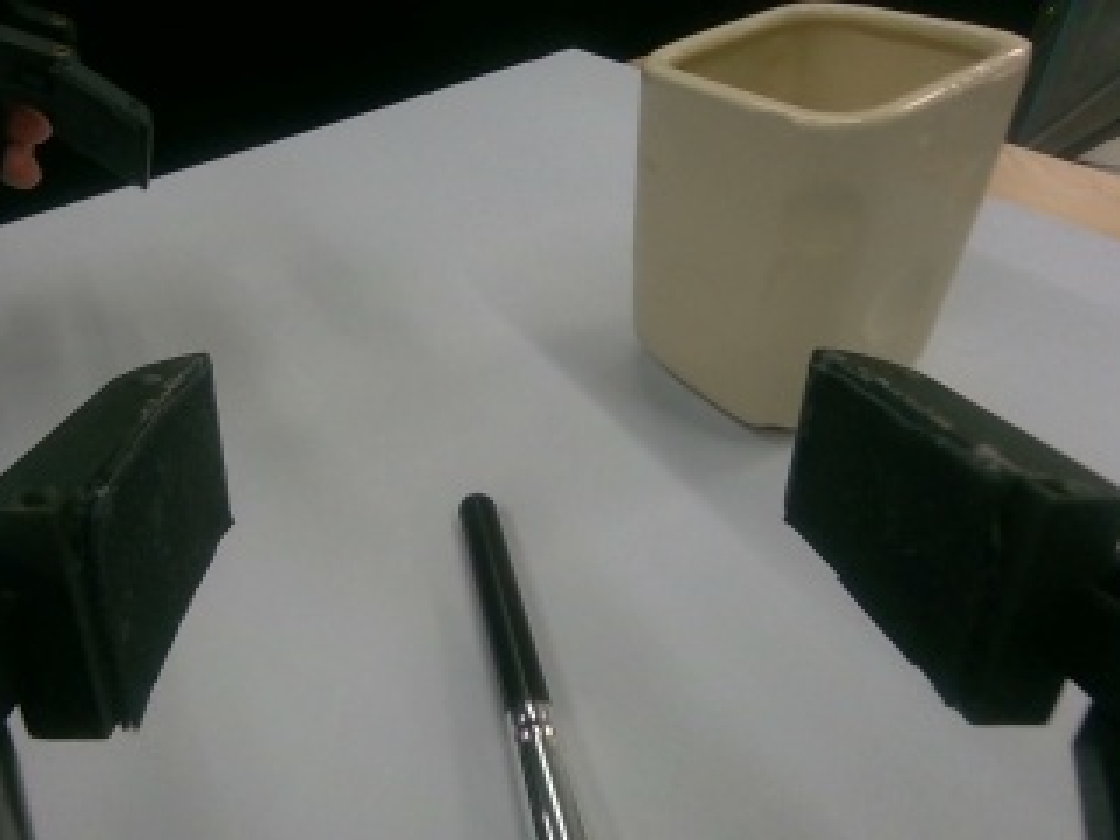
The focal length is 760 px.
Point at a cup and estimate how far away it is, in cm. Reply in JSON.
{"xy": [757, 134], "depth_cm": 19.5}
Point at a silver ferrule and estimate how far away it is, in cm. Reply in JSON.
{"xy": [544, 778], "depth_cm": 17.6}
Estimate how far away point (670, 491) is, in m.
0.242
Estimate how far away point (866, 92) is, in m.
0.244
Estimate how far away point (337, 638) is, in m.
0.217
